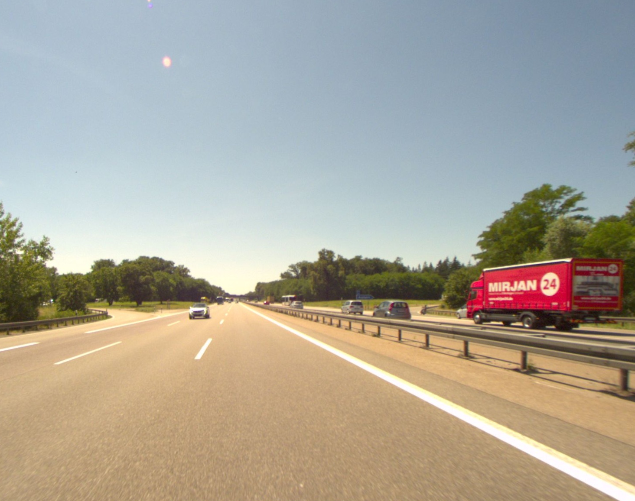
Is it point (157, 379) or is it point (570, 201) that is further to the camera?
point (570, 201)

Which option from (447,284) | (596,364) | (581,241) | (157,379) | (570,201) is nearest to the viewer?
(596,364)

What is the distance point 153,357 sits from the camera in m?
11.0

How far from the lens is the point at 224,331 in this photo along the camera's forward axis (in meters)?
20.3

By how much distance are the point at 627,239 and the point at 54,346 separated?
41459 mm

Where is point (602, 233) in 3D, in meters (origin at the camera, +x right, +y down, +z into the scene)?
(22.33, -0.86, 38.21)

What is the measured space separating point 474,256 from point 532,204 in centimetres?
1149

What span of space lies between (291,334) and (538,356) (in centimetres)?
1204

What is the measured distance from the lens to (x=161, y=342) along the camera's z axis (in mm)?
15314

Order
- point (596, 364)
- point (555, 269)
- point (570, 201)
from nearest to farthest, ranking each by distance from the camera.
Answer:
point (596, 364) < point (555, 269) < point (570, 201)

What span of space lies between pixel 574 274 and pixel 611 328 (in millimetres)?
2983

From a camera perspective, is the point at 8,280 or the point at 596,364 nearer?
the point at 596,364

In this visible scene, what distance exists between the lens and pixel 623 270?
20406mm

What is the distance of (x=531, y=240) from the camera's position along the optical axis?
2338 inches

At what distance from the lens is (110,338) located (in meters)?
17.3

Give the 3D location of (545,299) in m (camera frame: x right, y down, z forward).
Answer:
(11.66, 2.89, 23.77)

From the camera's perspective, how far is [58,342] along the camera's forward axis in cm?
1545

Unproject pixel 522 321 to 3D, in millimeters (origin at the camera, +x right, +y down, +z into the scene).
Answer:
(11401, 4403, 25422)

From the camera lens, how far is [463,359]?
33.9 feet

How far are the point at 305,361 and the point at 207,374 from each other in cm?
283

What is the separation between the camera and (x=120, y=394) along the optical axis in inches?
254

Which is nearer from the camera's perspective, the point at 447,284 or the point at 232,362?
the point at 232,362

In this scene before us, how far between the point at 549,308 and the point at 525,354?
1753cm
